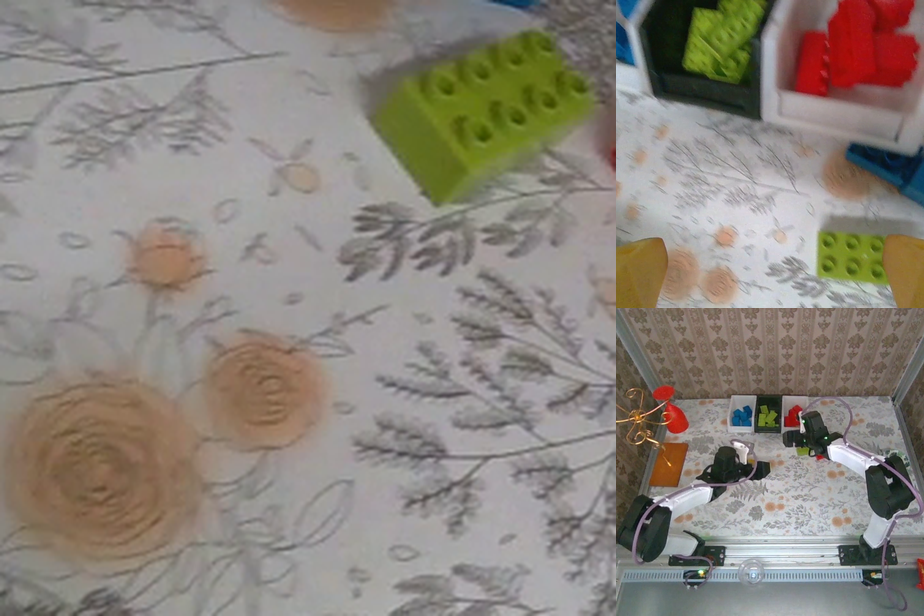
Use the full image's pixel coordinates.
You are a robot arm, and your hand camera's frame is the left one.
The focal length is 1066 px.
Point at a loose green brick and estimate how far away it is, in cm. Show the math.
Location: (478, 113)
Edge pixels: (452, 58), (517, 163)
Size in pixels = sqrt((517 - 452)^2 + (163 - 58)^2) = 123 px
Real size: about 3.4 cm
Depth = focal length * real size / size in pixels = 1066 * 3.4 / 123 = 29.5 cm
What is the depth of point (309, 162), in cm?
28.1
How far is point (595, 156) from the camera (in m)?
0.342
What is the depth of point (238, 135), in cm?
27.4
